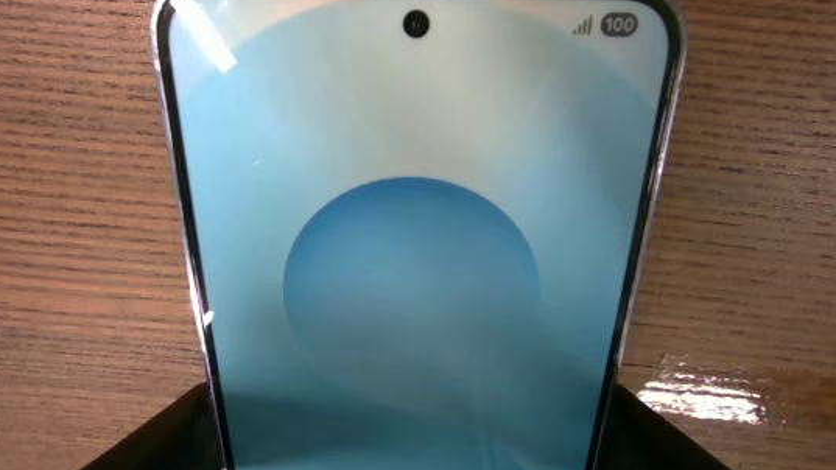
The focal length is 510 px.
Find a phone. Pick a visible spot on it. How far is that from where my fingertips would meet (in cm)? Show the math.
Where the fingertips would meet: at (410, 412), depth: about 9.5 cm
Phone: at (419, 120), depth: about 7.1 cm
Forward = object depth - fingertip depth = 7.1 - 9.5 = -2.4 cm
Right of the fingertips: about 0.2 cm
Down from the fingertips: about -5.0 cm
Straight-line distance = sqrt(forward^2 + right^2 + down^2) = sqrt((-2.4)^2 + 0.2^2 + (-5.0)^2) = 5.5 cm
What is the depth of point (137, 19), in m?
0.096
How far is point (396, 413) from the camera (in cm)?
8.9
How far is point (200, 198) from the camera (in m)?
0.075
